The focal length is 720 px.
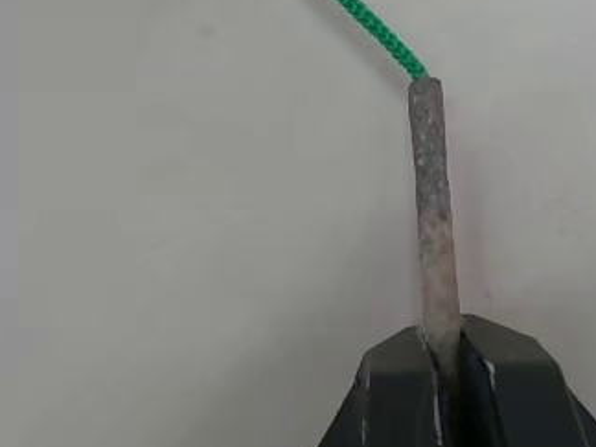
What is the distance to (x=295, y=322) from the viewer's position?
0.100 metres

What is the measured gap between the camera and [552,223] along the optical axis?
102mm

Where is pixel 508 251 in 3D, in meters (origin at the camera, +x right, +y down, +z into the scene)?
(0.030, 0.004, 0.101)

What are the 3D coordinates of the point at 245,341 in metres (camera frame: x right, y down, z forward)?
(-0.007, 0.016, 0.100)

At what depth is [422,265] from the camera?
93 mm

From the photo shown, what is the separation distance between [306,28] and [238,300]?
0.042m

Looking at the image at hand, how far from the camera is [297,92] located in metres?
0.108

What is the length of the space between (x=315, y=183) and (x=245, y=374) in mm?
29

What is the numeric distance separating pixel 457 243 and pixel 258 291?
0.029 metres

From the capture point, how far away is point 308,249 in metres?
0.103

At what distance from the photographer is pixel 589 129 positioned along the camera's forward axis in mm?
105

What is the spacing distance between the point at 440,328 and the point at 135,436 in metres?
0.044

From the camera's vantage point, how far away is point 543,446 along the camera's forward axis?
0.064 metres

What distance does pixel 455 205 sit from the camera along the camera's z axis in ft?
0.338

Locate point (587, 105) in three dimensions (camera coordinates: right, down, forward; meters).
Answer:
(0.043, -0.018, 0.106)

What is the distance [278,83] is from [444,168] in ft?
0.092

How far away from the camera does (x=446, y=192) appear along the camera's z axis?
9.6cm
